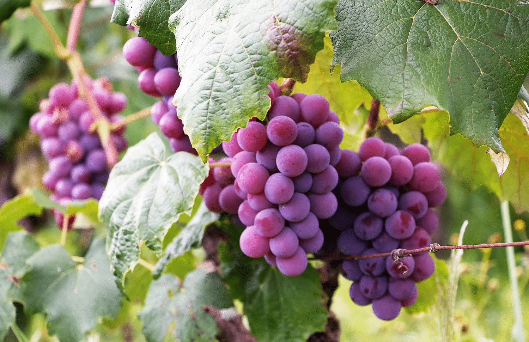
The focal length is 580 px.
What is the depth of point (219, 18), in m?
0.32
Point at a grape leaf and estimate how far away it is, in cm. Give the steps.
Location: (146, 200)
Opposite edges: (111, 268), (178, 152)
Size in the image = √((178 - 111)² + (268 - 152)²) = 134 px
Real size ≈ 8.7 cm
Depth = focal length · real size / size in the image = 580 · 8.7 / 134 = 37.7 cm
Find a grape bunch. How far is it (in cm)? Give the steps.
Location: (283, 179)
Opposite edges: (267, 260), (299, 93)
Size in the image = √((299 - 267)² + (260 - 93)²) = 170 px
Real size ≈ 10.3 cm
Depth = focal length · real size / size in the image = 580 · 10.3 / 170 = 35.1 cm
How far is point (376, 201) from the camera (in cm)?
37.0
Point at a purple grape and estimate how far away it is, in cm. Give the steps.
Location: (293, 263)
Opposite edges: (279, 269), (306, 258)
Size in the image = √((306 - 279)² + (269 - 258)²) = 29 px
Real size ≈ 1.8 cm
Depth = focal length · real size / size in the image = 580 · 1.8 / 29 = 36.0 cm
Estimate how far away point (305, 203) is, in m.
0.35
